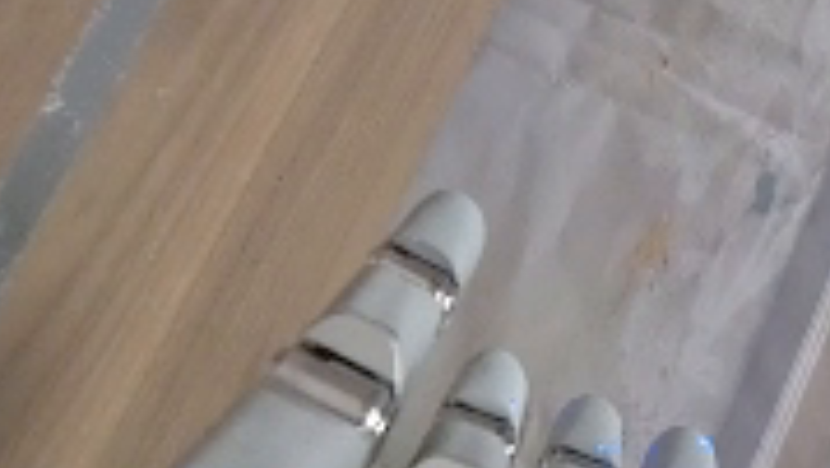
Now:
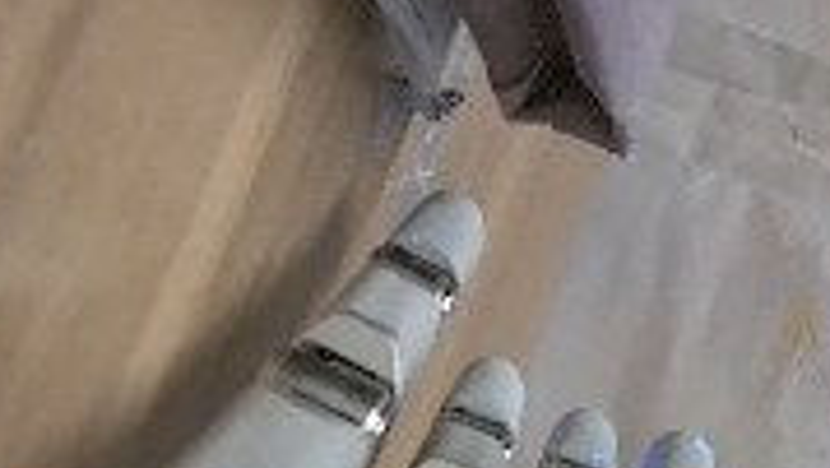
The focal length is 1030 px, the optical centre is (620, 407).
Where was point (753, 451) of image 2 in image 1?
[596, 368]
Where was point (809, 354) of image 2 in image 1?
[658, 275]
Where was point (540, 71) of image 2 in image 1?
out of view
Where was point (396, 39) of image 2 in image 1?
out of view
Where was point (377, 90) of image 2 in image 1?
out of view
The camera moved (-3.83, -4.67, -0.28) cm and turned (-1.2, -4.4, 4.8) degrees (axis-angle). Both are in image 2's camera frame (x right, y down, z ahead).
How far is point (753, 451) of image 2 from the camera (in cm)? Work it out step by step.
In image 1: (596, 368)
Lens distortion: small
Without the rotation = (596, 368) rotated by (1.2, 4.4, -4.8) degrees = (671, 345)
Shift in y = 345 - 451 = -106 px
Pixels from centre = 345 - 407 = -62 px
Depth = (focal length · move down - pixels from centre · move ahead) / shift = (1030 · (-4.67) - (-62) · (-0.28)) / (-106) = (-4810.1 - 17.36) / (-106) = -4827.46 / (-106) = 45.5 cm
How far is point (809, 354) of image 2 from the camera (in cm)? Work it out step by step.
In image 1: (658, 275)
Lens distortion: small, but non-square pixels can throw off triangulation
Estimated depth ≈ 47.3 cm
